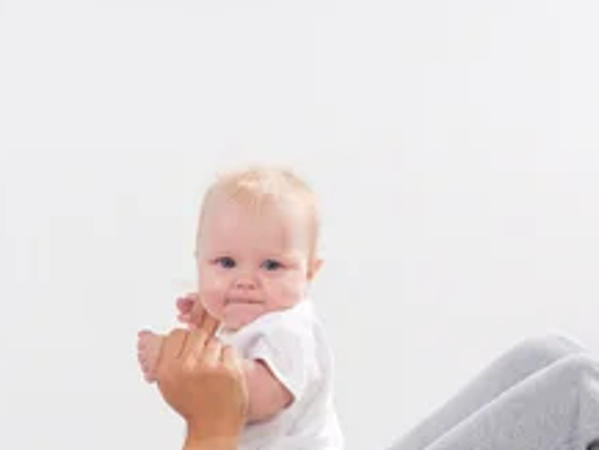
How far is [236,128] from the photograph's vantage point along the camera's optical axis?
3990 millimetres

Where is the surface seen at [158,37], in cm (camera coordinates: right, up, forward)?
(-31, 41, 402)

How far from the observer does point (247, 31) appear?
4005 millimetres

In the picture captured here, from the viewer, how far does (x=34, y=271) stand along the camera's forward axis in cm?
399

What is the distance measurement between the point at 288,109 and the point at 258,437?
1.84 m

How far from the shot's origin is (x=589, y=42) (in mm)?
3985

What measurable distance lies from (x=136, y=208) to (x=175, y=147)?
0.51 feet

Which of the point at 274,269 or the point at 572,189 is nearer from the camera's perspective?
the point at 274,269

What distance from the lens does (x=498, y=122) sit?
3.99 m

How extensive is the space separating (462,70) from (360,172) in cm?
31

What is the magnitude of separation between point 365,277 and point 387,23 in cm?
55

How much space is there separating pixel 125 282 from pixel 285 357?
6.01 feet

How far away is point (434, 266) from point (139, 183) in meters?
0.66

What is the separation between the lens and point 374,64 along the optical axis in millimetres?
3997

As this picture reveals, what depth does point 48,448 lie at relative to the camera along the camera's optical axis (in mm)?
3951

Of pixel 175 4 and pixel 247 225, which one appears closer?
pixel 247 225

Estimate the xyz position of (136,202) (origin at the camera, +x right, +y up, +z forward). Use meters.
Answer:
(-0.35, 0.05, 4.00)

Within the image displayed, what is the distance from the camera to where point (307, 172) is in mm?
3978

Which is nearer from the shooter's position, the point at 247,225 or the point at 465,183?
the point at 247,225

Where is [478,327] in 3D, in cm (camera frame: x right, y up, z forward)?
(39, -22, 395)

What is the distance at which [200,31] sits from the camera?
401 cm
